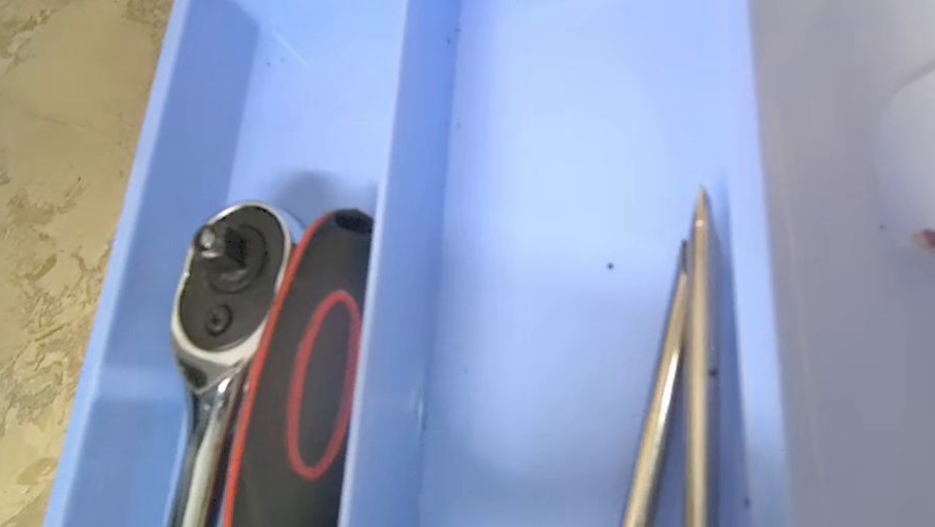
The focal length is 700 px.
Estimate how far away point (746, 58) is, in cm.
10.6
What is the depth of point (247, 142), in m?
0.18
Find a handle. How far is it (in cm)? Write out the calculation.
Location: (288, 459)
Opposite edges: (244, 403), (350, 416)
Span in pixels = √((350 − 244)² + (416 − 403)²) = 107 px
True span ≈ 1.8 cm
Depth = focal length × true span / span in pixels = 700 × 1.8 / 107 = 11.8 cm
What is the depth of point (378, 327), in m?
0.13
